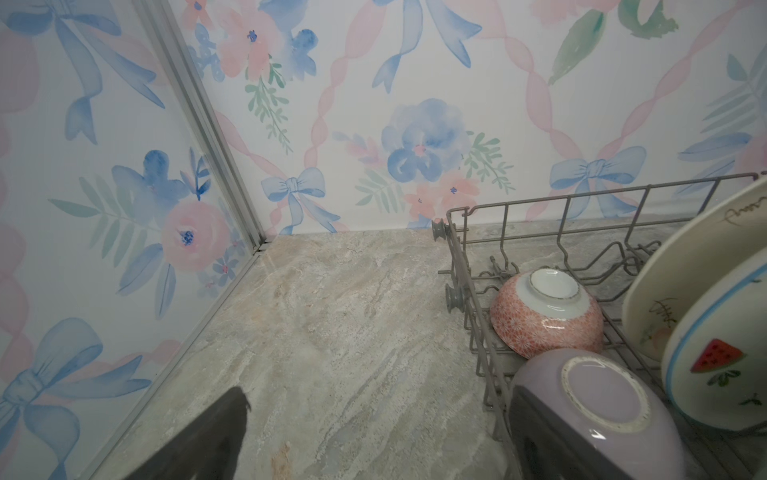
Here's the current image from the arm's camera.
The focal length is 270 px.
<question>If the gripper is at the image centre, which way, left or right, must it move in the image to reach the pink bowl @ x=544, y=311?</question>
<answer>right</answer>
<question>After a quarter turn to the right, which edge would the fruit-print plate @ x=659, y=284 be closer to, the top or bottom?</question>
<answer>bottom</answer>
<question>Would swinging the camera right bring the fruit-print plate @ x=659, y=284 closer to the middle of the image?</question>
<answer>yes</answer>
